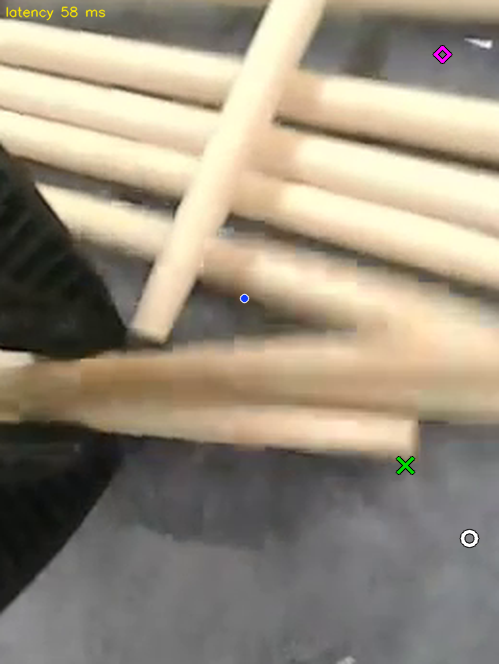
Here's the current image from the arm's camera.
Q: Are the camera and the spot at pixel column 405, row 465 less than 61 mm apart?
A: Nope.
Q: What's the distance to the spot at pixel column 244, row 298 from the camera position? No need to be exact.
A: 115 mm, roughly.
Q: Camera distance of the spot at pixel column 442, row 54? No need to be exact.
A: Looks like 106 mm.
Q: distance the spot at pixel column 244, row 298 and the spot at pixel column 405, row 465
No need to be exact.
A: I get 31 mm.
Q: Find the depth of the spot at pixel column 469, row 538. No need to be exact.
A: Around 98 mm.
